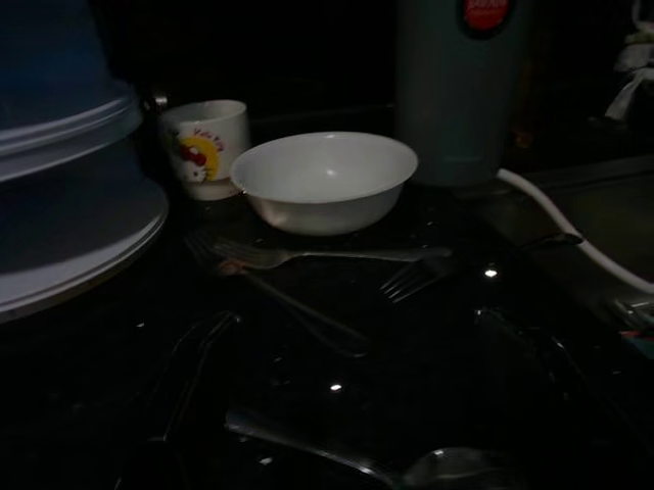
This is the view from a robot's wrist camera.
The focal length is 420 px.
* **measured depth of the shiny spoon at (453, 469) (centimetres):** 17.7
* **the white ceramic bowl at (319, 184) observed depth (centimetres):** 39.4
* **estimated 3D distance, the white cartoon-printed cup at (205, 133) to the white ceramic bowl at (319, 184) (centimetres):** 11.2
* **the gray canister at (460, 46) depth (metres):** 0.335
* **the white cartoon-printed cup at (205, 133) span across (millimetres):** 75
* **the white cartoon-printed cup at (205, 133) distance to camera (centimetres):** 37.0
